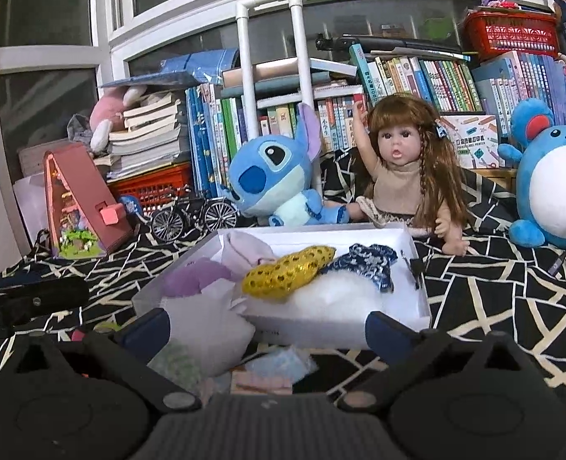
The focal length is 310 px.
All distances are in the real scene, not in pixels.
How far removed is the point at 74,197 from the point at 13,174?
25.1cm

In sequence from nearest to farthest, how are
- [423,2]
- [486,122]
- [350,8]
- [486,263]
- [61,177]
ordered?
[486,263], [486,122], [61,177], [423,2], [350,8]

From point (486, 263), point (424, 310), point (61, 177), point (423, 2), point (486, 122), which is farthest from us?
point (423, 2)

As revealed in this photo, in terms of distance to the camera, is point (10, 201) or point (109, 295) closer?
point (109, 295)

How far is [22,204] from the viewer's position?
544 millimetres

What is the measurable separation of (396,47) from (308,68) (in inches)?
7.47

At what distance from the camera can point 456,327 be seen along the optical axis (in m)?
0.241

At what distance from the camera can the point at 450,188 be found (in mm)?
379

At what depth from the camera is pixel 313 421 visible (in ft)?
0.153

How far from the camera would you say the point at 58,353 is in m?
0.059

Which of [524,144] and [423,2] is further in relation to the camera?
[423,2]

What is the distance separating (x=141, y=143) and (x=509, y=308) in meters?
0.672

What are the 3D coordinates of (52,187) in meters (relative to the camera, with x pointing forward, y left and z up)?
(0.506, 0.476, 0.092)

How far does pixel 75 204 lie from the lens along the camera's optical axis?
1.749 feet

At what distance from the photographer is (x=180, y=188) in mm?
593

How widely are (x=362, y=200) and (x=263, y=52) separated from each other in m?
0.507

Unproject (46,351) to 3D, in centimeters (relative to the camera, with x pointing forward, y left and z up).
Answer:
(5.8, 6.1, -3.1)

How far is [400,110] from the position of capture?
1.252ft

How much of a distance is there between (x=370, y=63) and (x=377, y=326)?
54.0 cm

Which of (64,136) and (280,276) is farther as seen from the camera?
(64,136)

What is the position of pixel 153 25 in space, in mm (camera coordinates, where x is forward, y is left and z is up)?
(707, 373, 605)

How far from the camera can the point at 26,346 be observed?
0.186 feet

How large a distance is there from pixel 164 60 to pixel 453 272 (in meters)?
0.888
